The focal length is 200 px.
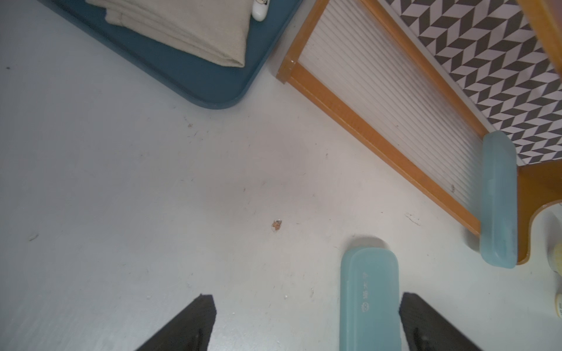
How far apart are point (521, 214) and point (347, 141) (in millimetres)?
404

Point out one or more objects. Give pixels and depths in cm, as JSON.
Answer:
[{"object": "dark blue tray", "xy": [195, 79], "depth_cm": 19.9}]

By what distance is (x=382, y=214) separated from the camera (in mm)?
256

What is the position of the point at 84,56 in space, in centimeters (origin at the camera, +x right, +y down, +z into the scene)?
(-15.5, -8.8, 17.9)

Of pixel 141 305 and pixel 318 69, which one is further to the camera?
pixel 318 69

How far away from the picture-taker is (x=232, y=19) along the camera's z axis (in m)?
0.20

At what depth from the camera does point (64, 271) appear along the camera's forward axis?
147 mm

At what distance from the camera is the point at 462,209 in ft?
0.93

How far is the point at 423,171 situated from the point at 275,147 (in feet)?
0.77

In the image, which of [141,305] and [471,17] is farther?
[471,17]

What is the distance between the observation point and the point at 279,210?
20.8cm

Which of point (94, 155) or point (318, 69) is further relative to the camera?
point (318, 69)

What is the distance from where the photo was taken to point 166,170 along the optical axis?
0.18 metres

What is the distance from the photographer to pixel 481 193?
326 mm

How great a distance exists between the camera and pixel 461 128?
0.34 meters

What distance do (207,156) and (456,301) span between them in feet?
1.35

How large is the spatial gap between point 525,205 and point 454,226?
0.609ft

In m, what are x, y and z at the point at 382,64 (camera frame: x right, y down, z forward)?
(0.154, -0.156, 0.294)
